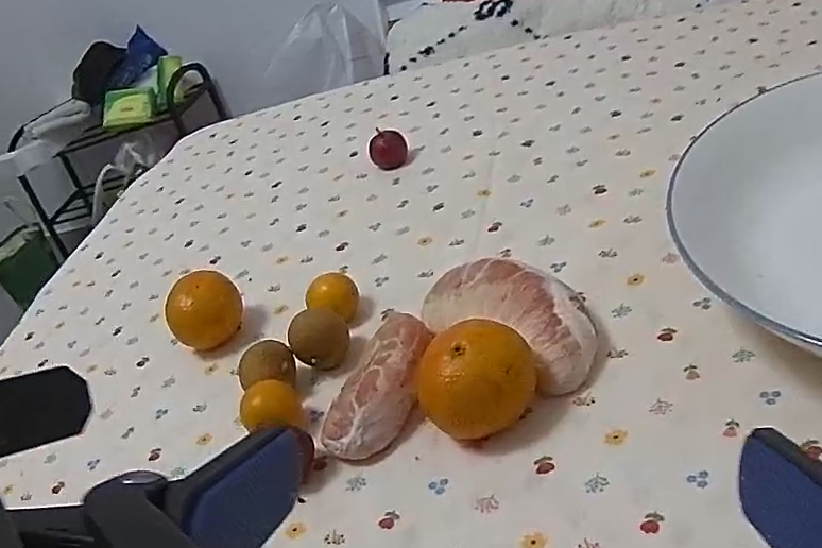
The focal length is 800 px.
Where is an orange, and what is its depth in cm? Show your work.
Location: (476, 378)
Endpoints: (432, 422), (520, 334)
Apparent size = √((520 − 432)² + (422 − 334)²) = 124 px
Physical size ≈ 4.2 cm
Depth = focal length × physical size ÷ apparent size = 800 × 4.2 ÷ 124 = 27.1 cm
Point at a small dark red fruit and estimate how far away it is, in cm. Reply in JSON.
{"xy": [388, 147], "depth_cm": 47.6}
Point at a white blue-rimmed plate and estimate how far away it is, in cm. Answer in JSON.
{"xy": [718, 224], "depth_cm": 30.5}
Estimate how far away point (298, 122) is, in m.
0.605
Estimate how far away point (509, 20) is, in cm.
84.6
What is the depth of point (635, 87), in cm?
48.9
